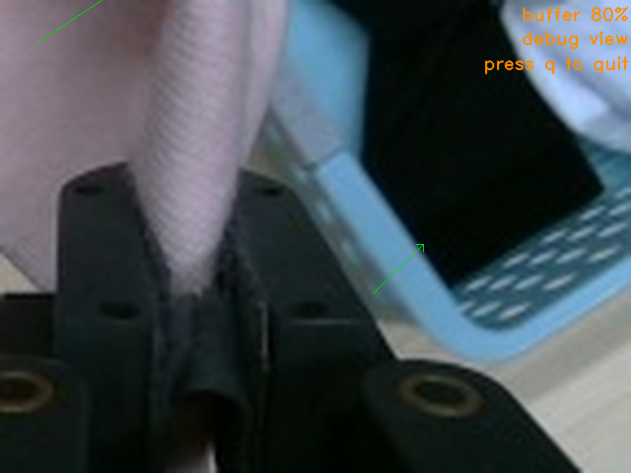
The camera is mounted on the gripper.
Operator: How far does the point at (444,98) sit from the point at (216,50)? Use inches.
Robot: About 10 inches
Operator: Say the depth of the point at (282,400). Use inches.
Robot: About 3 inches
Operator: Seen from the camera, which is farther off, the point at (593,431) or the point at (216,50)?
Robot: The point at (593,431)
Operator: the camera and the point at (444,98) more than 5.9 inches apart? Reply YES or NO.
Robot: YES
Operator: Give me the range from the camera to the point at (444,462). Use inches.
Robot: About 3 inches
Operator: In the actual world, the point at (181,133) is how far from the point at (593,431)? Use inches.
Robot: About 11 inches
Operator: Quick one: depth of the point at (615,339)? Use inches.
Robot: About 14 inches
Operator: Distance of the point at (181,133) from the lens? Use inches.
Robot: About 4 inches
